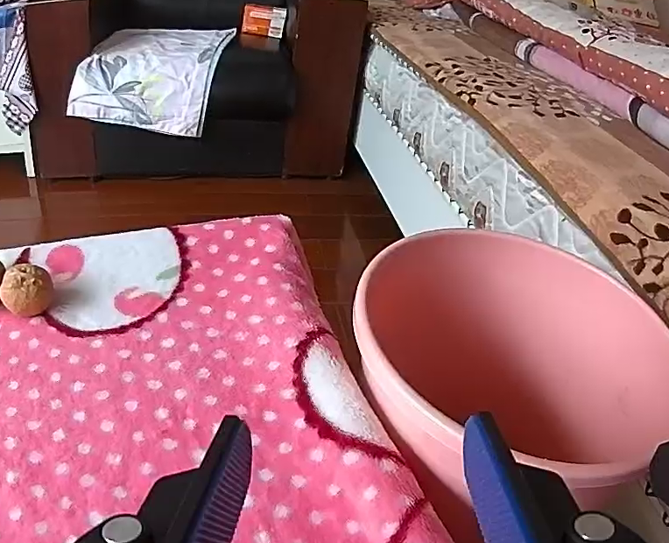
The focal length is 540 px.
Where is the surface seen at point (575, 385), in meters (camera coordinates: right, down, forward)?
(0.197, 0.093, 0.404)

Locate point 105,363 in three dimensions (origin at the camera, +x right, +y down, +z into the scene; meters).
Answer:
(-0.134, 0.053, 0.292)

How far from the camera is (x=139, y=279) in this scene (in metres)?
0.350

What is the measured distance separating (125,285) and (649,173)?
628 mm

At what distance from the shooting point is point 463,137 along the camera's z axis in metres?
0.897

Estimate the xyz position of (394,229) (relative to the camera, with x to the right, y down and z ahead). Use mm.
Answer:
(156, -109, 1402)

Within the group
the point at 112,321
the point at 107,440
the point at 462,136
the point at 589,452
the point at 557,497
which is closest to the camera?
the point at 557,497

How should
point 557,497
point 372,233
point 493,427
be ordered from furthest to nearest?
1. point 372,233
2. point 493,427
3. point 557,497

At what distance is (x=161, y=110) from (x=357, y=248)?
2.026ft

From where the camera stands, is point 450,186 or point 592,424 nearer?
point 592,424

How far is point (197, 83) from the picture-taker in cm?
129.4

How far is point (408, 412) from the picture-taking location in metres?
0.255

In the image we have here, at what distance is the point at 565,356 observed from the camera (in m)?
0.408

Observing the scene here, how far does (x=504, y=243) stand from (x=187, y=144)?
1.181 meters

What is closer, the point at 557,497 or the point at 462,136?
the point at 557,497

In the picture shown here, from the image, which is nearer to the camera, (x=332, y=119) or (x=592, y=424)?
(x=592, y=424)

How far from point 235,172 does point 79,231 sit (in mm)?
468

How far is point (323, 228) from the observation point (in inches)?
53.96

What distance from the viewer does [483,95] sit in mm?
854

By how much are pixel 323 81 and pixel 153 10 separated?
0.667 metres

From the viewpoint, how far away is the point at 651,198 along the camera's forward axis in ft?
1.832

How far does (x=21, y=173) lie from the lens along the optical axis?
147.2 centimetres

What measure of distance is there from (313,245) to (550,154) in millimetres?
730
